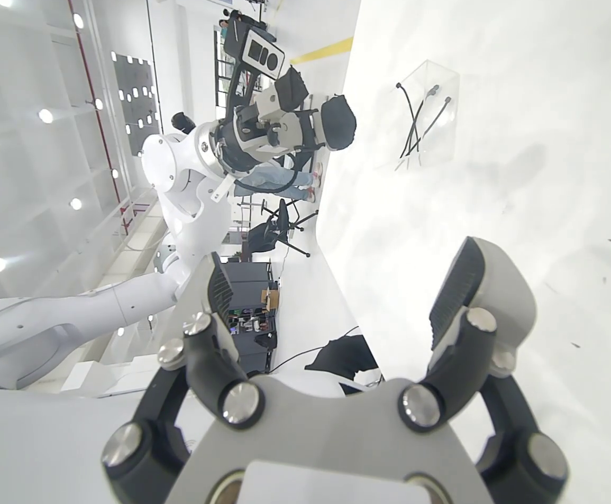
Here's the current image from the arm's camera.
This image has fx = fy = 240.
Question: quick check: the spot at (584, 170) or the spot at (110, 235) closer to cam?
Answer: the spot at (584, 170)

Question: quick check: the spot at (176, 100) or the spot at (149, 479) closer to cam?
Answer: the spot at (149, 479)

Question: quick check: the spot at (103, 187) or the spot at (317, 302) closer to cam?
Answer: the spot at (317, 302)

